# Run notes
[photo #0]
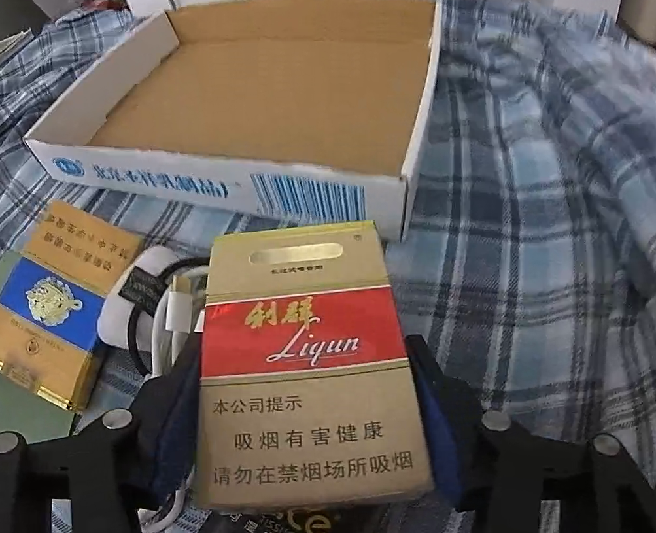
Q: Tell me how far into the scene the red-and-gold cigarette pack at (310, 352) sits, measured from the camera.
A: Close to 10.2 cm.
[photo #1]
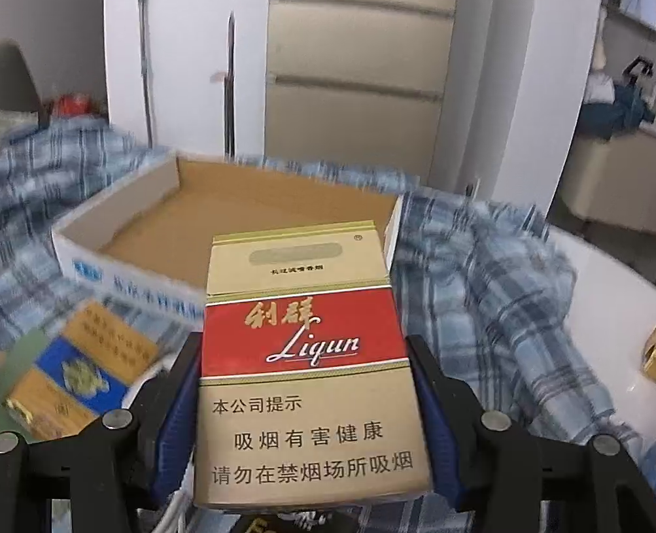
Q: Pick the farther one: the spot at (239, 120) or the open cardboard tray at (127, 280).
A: The spot at (239, 120) is more distant.
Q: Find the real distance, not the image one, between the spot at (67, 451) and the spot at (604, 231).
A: Best guess: 222.3 cm.
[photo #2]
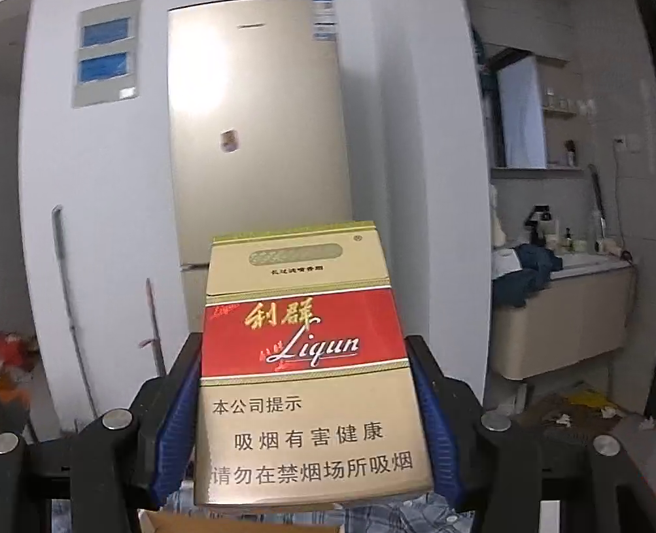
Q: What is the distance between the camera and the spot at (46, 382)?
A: Its depth is about 225.3 cm.
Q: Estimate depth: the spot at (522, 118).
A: Around 183.0 cm.
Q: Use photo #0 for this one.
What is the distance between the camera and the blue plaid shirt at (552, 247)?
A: 16.2 cm, roughly.
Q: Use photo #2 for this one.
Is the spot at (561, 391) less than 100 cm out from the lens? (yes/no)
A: no
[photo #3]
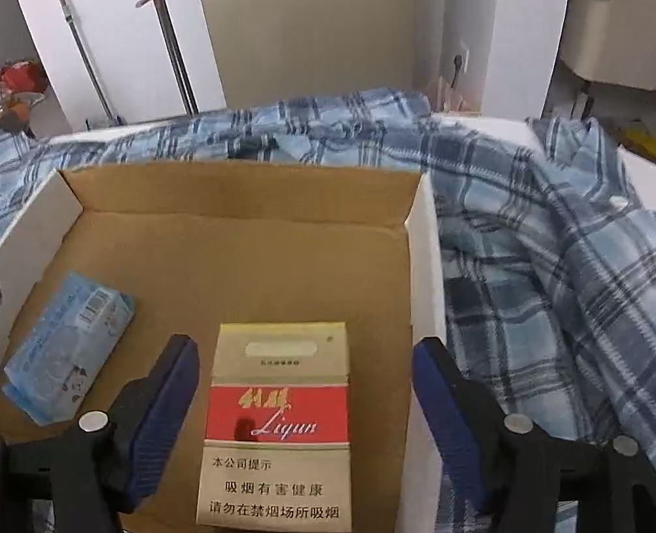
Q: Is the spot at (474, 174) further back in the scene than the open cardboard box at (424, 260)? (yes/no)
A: yes
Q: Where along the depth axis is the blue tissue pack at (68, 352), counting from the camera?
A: It's 16.1 cm away.
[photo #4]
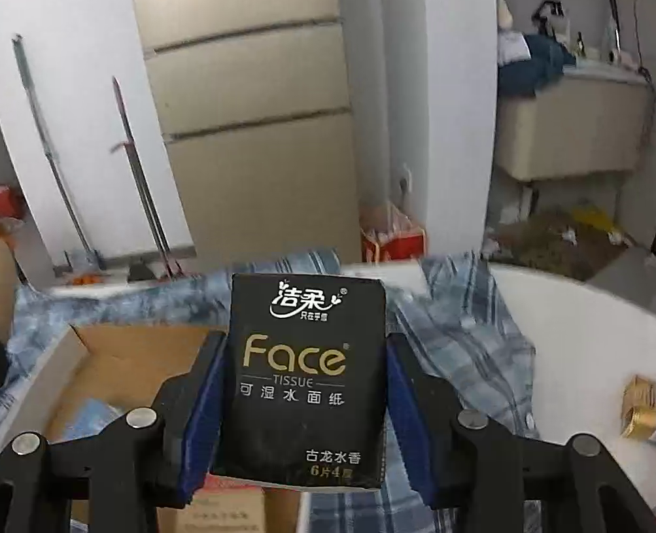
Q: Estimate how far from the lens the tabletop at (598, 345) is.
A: 31.6 cm, roughly.
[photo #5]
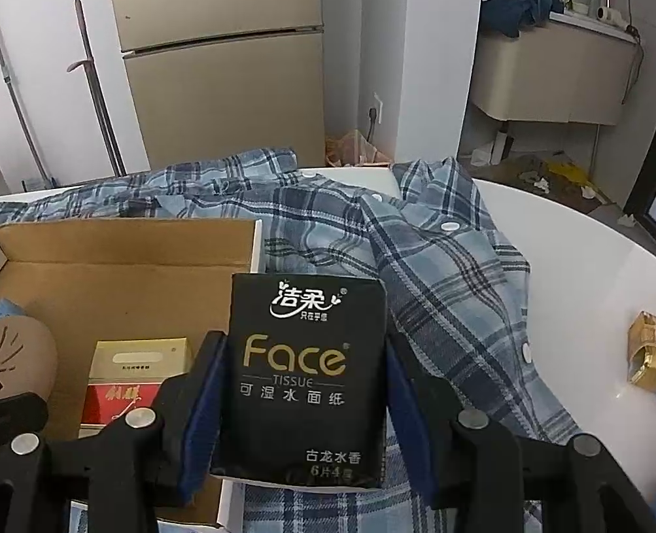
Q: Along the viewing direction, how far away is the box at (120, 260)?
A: The camera is 26.7 cm from the box at (120, 260).
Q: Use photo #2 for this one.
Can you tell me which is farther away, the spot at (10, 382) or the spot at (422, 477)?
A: The spot at (10, 382), I'd say.
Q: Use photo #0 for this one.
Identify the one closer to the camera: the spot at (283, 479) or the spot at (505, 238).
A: Closer: the spot at (283, 479)
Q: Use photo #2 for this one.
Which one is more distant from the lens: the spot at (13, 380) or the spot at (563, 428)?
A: The spot at (13, 380) is more distant.
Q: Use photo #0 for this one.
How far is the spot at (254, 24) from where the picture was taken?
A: Roughly 28.0 cm from the viewpoint.
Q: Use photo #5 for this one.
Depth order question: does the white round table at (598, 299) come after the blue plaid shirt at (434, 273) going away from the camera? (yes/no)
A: yes
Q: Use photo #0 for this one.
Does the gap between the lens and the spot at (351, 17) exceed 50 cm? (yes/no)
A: no
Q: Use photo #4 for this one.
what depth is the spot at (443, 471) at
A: Close to 6.5 cm.
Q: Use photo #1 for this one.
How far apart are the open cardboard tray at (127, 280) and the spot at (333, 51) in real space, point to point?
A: Approximately 98.9 cm.
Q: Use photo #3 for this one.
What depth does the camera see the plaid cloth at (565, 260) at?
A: 17.4 cm, roughly.
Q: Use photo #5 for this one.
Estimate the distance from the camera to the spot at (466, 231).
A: That's 25.3 cm.
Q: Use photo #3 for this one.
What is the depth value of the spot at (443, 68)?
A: Somewhere near 141.4 cm.
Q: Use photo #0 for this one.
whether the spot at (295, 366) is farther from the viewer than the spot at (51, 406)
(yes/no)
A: no
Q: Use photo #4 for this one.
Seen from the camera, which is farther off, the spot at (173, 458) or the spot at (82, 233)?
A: Farther: the spot at (82, 233)
